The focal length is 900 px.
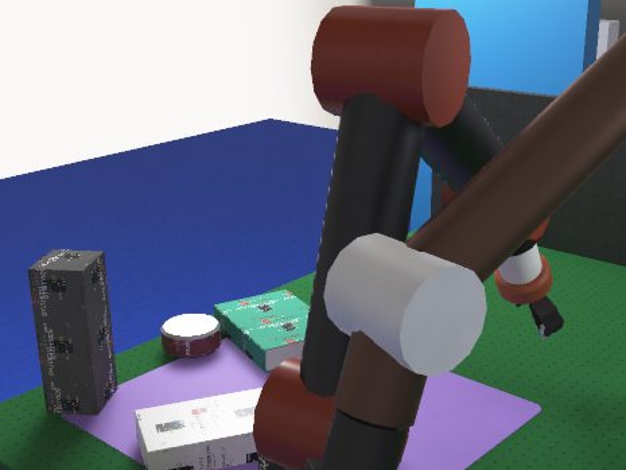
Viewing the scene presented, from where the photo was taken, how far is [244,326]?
128.5 centimetres

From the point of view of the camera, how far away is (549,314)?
1081 mm

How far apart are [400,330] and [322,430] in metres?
0.23

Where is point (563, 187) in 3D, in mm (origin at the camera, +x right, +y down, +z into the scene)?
(155, -29, 556)

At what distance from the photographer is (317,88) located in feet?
2.37

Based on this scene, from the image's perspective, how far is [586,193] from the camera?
5.236 feet

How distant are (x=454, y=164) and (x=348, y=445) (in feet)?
1.23

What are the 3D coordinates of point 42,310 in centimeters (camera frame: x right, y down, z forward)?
(-32.4, 9.0, 108.3)

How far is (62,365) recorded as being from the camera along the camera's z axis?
1.10 meters

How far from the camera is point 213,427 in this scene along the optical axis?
101.3 centimetres

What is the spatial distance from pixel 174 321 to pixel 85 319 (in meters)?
0.24

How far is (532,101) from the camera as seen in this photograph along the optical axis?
63.89 inches

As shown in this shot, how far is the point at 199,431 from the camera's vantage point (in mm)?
1006

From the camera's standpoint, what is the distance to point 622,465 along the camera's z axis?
1.00m

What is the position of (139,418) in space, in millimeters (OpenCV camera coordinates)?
(-200, 211, 1036)

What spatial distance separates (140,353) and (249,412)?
30.1cm

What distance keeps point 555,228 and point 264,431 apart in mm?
1065
